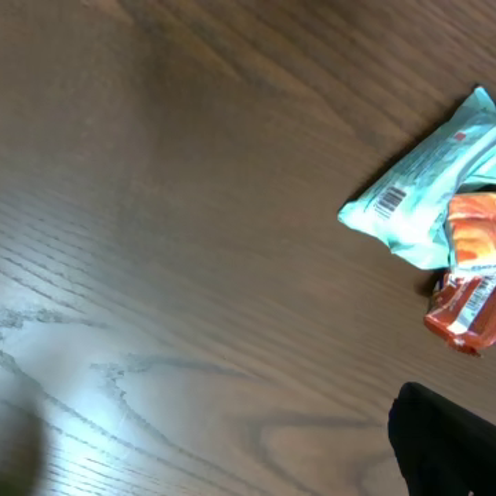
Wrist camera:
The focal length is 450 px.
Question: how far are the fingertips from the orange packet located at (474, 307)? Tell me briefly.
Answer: About 28.2 cm from the orange packet located at (474, 307).

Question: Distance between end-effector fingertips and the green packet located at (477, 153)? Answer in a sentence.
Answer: Distance is 25.9 cm.

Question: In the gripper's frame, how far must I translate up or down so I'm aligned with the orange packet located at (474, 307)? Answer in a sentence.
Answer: The up/down move of the end effector in its own frame that lines it up with the orange packet located at (474, 307) is 9.4 cm down.

